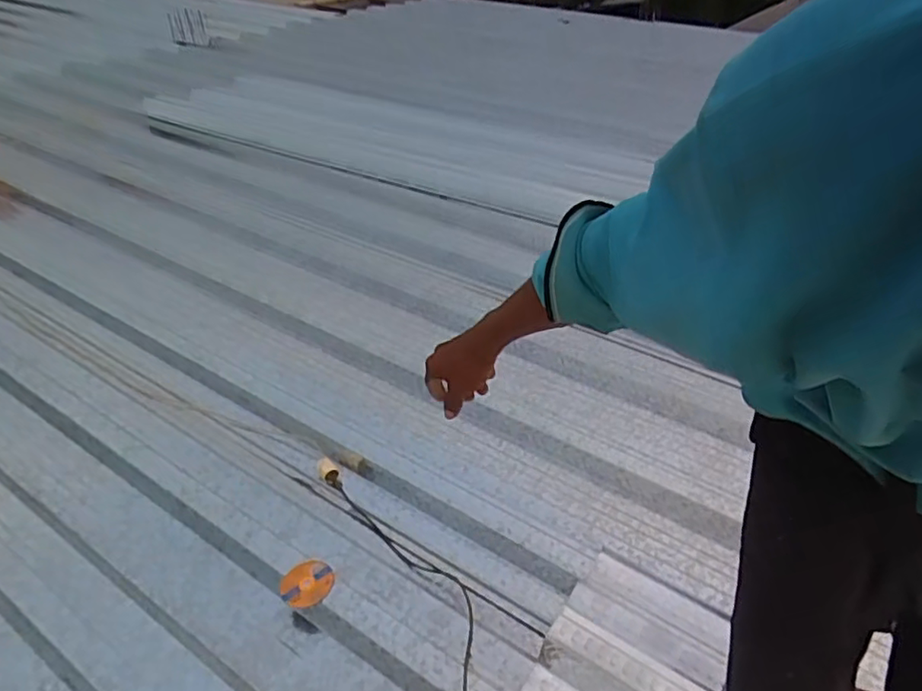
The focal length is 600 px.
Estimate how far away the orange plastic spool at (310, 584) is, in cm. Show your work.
Edge pixels: (279, 583), (334, 583)
Real size: about 11.4 cm
Size in pixels = 334 - 279 = 55 px
Depth = focal length * real size / size in pixels = 600 * 11.4 / 55 = 124.4 cm
